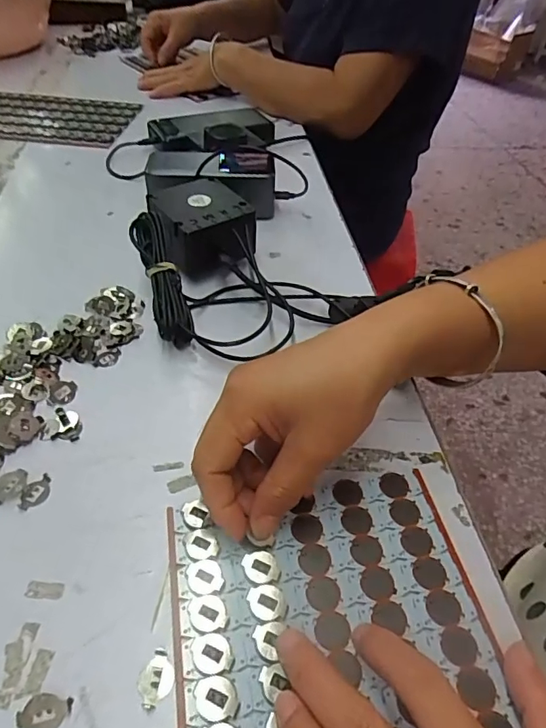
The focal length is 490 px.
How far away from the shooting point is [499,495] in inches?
45.79

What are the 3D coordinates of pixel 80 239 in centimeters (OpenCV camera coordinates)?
(-19.9, -12.9, 50.9)

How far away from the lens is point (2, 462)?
0.995 feet

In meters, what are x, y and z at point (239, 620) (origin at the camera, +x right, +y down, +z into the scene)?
(-0.017, 0.129, 0.247)

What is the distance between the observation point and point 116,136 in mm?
656

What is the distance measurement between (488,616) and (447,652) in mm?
31

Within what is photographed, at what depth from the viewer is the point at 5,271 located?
465mm

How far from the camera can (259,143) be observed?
0.603 metres

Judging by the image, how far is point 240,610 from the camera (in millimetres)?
250

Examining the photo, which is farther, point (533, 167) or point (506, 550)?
point (533, 167)

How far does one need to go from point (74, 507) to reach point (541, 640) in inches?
11.64

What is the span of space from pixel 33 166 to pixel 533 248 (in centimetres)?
55.7

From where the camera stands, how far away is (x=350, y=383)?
25.4 centimetres

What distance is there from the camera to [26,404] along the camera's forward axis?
33.1cm

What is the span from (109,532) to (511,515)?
3.574 ft

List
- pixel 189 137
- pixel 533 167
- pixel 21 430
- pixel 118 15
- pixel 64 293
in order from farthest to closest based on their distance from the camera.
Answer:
pixel 533 167
pixel 118 15
pixel 189 137
pixel 64 293
pixel 21 430

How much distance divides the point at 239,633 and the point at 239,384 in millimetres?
123

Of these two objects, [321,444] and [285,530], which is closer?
[321,444]

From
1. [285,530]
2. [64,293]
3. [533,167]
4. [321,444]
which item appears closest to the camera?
[321,444]

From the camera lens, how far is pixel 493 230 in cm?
199.8

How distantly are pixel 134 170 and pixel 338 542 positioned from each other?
0.486m

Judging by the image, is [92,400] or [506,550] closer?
[92,400]

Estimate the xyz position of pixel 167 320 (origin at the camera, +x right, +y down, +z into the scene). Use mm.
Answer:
(-78, -32, 364)
